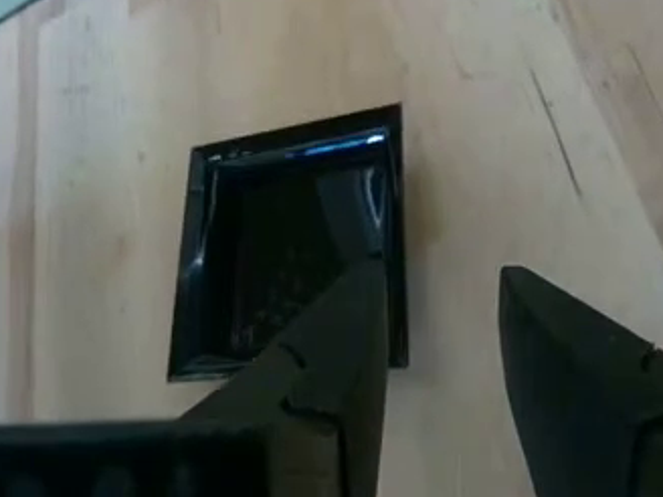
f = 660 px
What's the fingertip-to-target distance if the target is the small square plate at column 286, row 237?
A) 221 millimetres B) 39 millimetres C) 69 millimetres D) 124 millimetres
C
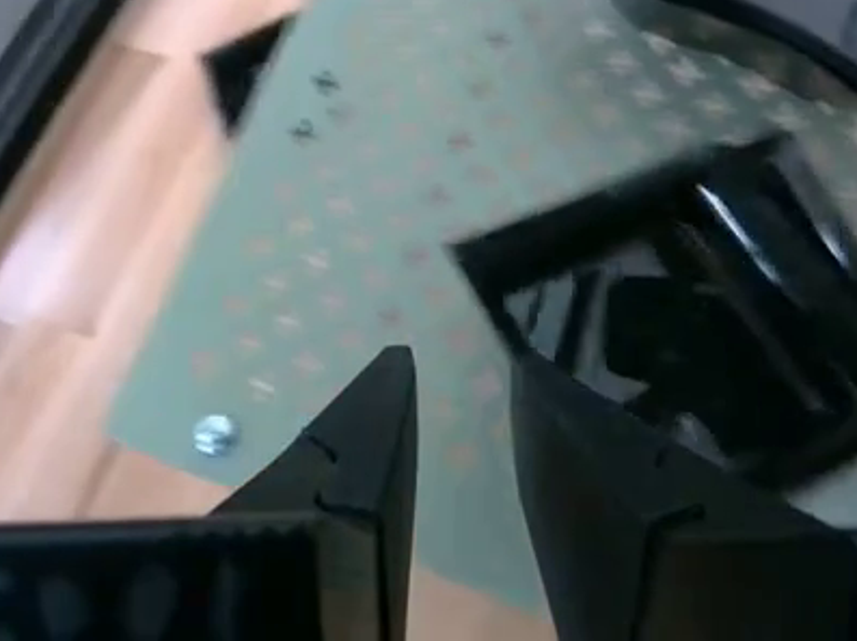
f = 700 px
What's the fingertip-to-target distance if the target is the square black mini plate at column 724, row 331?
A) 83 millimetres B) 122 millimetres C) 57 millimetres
C
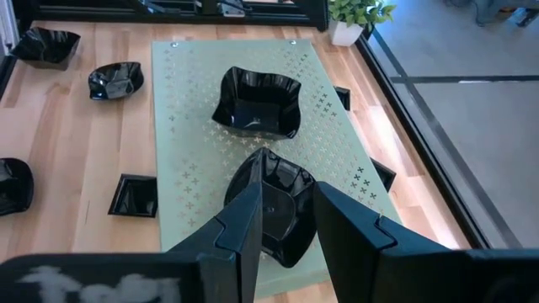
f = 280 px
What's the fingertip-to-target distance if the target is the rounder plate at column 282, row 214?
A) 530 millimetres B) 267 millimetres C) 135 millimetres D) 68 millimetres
C
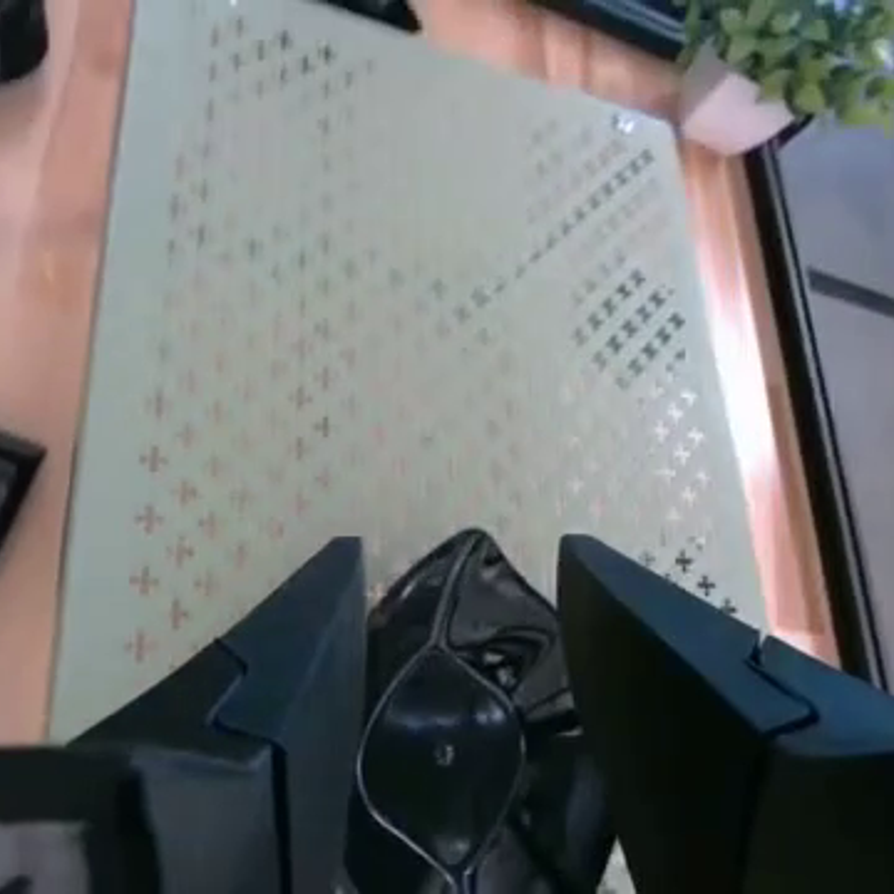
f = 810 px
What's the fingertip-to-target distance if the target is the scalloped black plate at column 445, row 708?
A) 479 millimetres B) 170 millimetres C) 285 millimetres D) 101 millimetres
D
